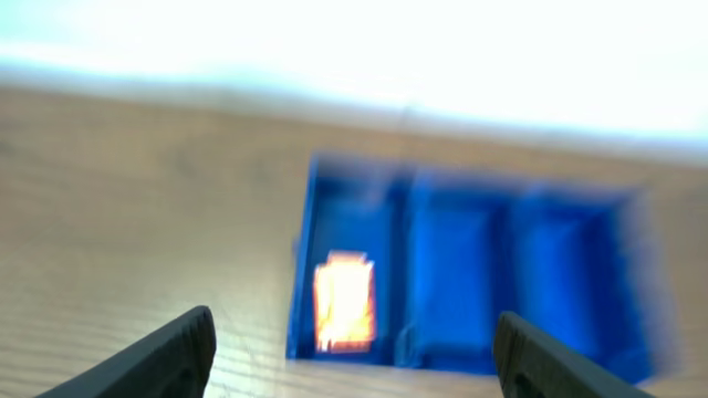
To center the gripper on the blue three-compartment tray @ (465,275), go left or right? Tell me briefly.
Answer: From what I can see, right.
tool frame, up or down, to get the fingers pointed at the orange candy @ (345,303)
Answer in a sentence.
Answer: It's down.
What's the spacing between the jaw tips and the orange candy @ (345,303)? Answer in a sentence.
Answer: I estimate 10.7 inches.
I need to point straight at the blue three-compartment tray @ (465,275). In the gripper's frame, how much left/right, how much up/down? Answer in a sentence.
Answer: Go 4.8 inches right and 7.6 inches down.
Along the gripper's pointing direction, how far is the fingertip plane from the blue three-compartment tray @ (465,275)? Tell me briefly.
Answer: Approx. 10.7 inches.
